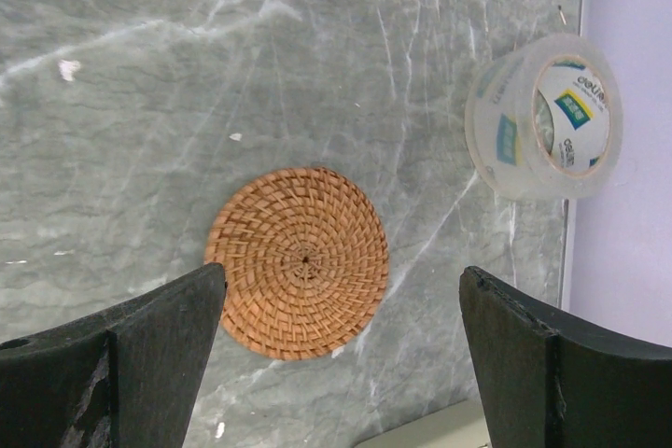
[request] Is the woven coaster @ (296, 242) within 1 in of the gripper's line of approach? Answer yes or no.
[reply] no
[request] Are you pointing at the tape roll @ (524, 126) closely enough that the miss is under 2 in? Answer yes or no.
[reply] no
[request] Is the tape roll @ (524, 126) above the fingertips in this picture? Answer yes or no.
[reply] yes
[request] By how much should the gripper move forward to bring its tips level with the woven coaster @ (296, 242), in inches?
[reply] about 2.1 in
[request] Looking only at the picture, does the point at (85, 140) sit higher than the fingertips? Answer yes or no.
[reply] yes
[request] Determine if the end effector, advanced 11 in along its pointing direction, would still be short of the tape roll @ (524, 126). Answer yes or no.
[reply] no
